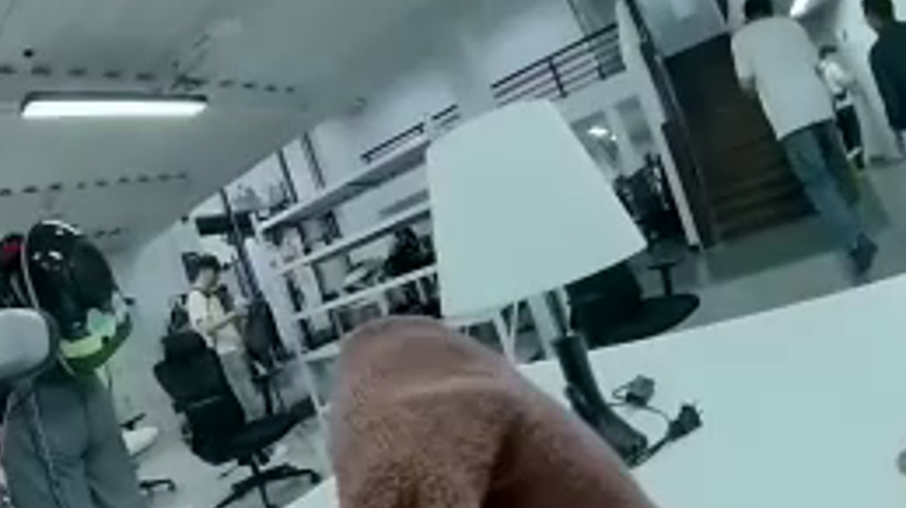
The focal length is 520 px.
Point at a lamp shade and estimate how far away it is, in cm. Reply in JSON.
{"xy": [529, 215], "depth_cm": 45.4}
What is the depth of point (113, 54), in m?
2.920
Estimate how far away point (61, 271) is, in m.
1.280
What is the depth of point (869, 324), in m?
0.535
